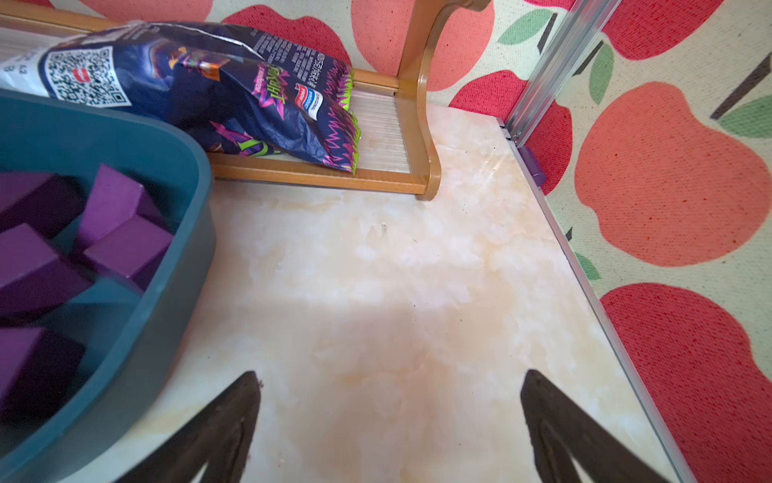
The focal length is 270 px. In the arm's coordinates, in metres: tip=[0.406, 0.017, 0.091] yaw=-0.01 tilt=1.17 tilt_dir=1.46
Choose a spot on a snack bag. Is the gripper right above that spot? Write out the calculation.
Snack bag: at (234, 95)
Where the gripper would land: (357, 419)
Gap right in the image ≈ -0.108 m
Gap up in the image ≈ 0.159 m
Image right, in the arm's axes = (cos(yaw), sin(yaw)) = (cos(-0.01), sin(-0.01)) = (1.000, -0.010)
Image up, in the arm's axes = (-sin(yaw), cos(yaw)) = (0.010, 1.000)
Move = gap right * image right + gap up * image up = -0.108 * (1.000, -0.010) + 0.159 * (0.010, 1.000) = (-0.106, 0.160) m
Target = tip + move = (0.406, 0.017) + (-0.106, 0.160) = (0.300, 0.177) m
Distance to move = sqrt((-0.106)^2 + 0.160^2) = 0.192 m
Lined up (within 0.02 m)? 0.192 >= 0.02, so no
